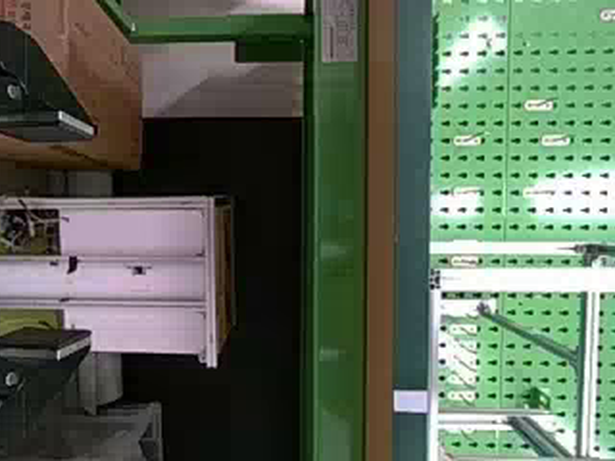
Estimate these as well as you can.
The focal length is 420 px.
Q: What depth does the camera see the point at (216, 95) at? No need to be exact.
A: 1.3 metres
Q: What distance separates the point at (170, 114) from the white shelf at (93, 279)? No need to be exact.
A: 0.7 metres
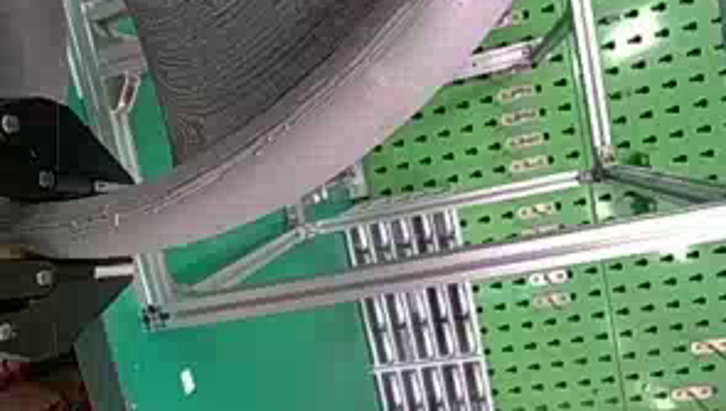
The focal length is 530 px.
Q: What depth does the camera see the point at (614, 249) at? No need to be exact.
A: 0.3 metres
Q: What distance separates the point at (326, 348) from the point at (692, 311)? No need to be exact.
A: 0.8 metres
